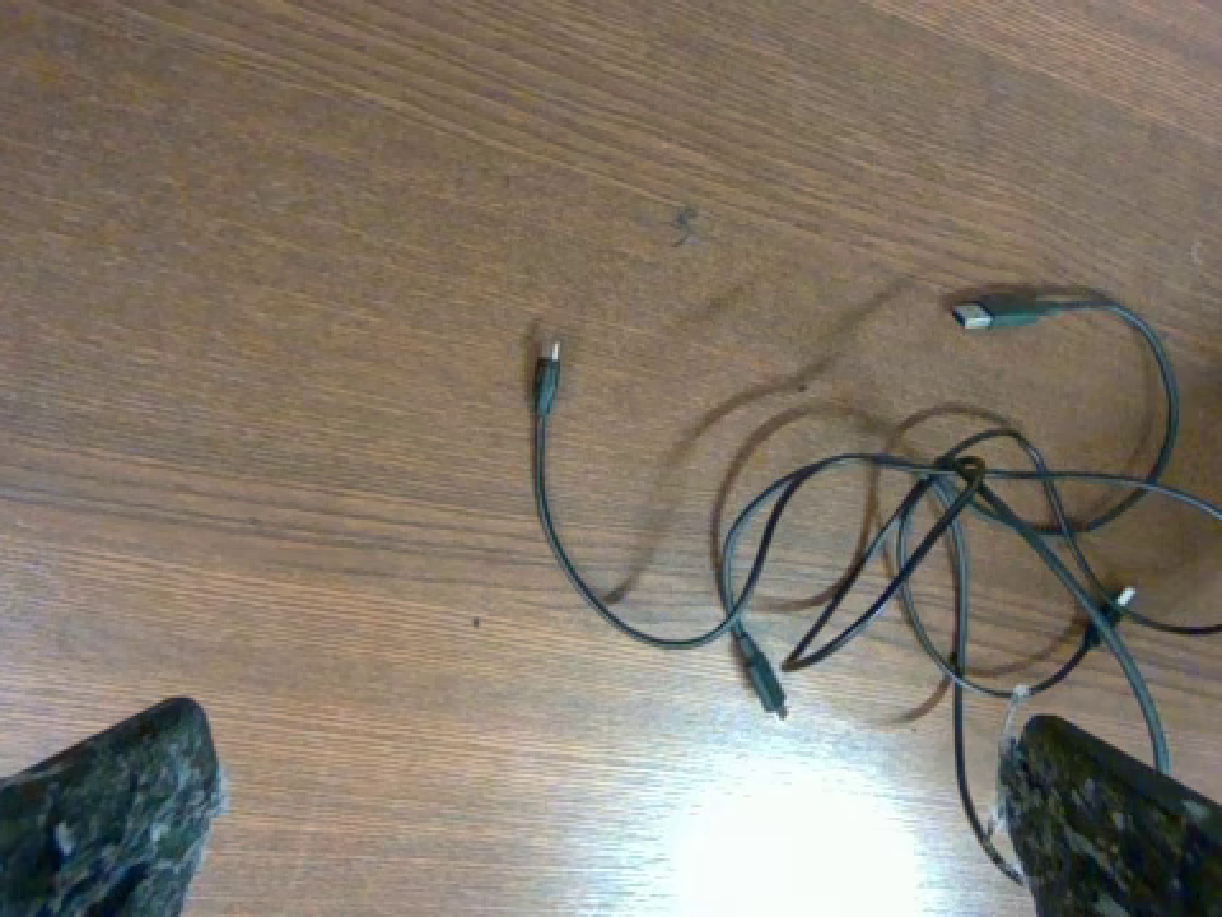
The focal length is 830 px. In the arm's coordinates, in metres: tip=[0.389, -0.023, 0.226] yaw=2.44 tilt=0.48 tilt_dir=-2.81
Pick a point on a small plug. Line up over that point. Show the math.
Small plug: pixel (762, 673)
Going straight down, the gripper lands at: (471, 513)
Gap right in the picture ~ 0.125 m
Gap up in the picture ~ -0.071 m
Picture right, in the arm's axes = (cos(yaw), sin(yaw)) = (cos(2.44), sin(2.44)) = (-0.764, 0.645)
Picture up, in the arm's axes = (-sin(yaw), cos(yaw)) = (-0.645, -0.764)
Move = gap right * picture right + gap up * picture up = 0.125 * (-0.764, 0.645) + (-0.071) * (-0.645, -0.764) = (-0.050, 0.135) m
Target = tip + move = (0.389, -0.023) + (-0.050, 0.135) = (0.339, 0.112) m
Length of the move = sqrt((-0.050)**2 + 0.135**2) = 0.144 m
Lined up before the move (within 0.02 m)? 0.144 >= 0.02, so no
